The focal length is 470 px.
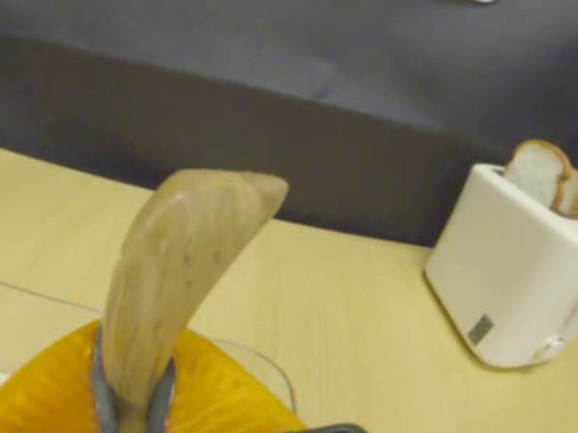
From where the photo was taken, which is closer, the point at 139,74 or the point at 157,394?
the point at 157,394

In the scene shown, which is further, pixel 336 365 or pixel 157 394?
pixel 336 365

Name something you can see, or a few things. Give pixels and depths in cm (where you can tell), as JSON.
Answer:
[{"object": "wooden table", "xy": [359, 324], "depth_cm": 41.6}, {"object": "white toaster", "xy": [523, 266]}, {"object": "wooden spoon", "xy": [173, 266]}]

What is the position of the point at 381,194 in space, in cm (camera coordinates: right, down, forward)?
(11.7, -2.8, 57.5)

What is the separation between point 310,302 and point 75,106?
1.389ft

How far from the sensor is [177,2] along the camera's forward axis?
0.496m

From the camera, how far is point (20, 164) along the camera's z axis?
0.536 metres

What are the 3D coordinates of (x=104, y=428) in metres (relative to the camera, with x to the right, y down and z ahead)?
(-0.034, 0.052, 0.083)

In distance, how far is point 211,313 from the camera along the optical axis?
1.241 ft

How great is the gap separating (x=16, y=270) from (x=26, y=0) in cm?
45.2

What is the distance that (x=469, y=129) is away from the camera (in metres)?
0.515

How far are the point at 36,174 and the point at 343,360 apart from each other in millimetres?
442

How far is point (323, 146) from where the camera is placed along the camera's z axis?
552mm

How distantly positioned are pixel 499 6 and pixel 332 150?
11.11 inches

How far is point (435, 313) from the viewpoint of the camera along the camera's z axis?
1.551ft

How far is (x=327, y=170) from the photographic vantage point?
0.568 m

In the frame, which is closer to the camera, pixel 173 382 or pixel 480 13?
pixel 173 382

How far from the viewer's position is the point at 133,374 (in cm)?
9.8
